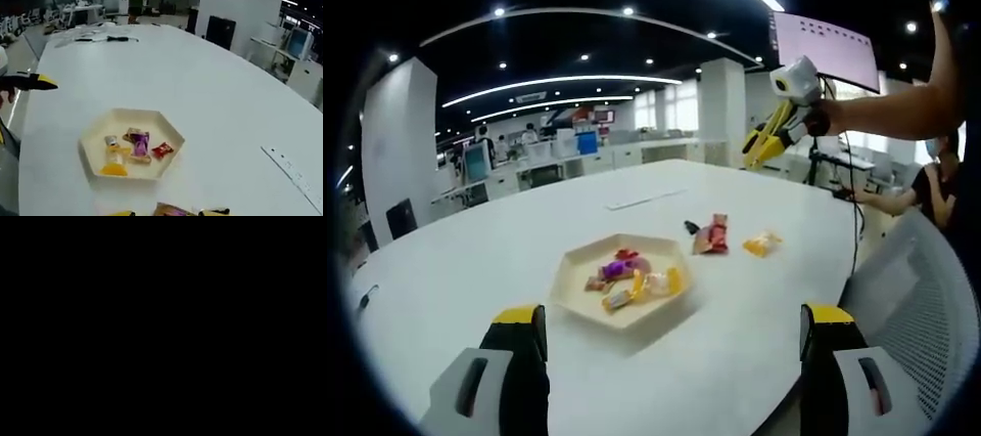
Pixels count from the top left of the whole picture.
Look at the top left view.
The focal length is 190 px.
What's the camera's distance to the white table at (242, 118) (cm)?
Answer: roughly 54.6 centimetres
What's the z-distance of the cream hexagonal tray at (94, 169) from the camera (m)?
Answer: roughly 0.309 metres
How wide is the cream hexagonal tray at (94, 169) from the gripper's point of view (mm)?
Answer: roughly 215 millimetres
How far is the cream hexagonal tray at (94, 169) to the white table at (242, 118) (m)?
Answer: roughly 0.447 metres
